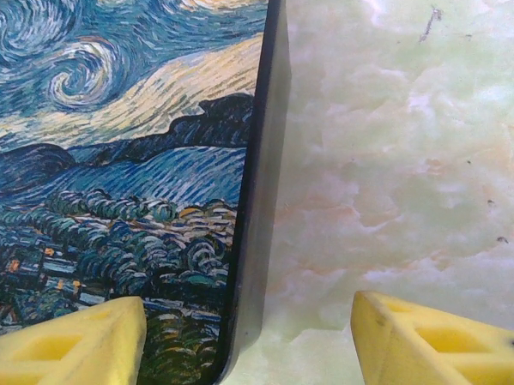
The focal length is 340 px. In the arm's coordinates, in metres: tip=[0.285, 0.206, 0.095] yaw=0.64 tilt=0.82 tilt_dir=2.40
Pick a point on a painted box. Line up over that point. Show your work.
Painted box: at (93, 145)
Where the gripper would land: (248, 310)
Offset right in the image: about -0.054 m
Offset up in the image: about 0.056 m
Image right, in the arm's axes = (cos(yaw), sin(yaw)) = (cos(0.64), sin(0.64)) = (0.802, 0.597)
Image up, in the arm's axes = (-sin(yaw), cos(yaw)) = (-0.597, 0.802)
Move = offset right * image right + offset up * image up = -0.054 * (0.802, 0.597) + 0.056 * (-0.597, 0.802) = (-0.077, 0.013) m
Target = tip + move = (0.285, 0.206) + (-0.077, 0.013) = (0.208, 0.219) m
Length of the move = sqrt((-0.077)^2 + 0.013^2) = 0.078 m
Lined up before moving (within 0.02 m)? 0.078 >= 0.02, so no
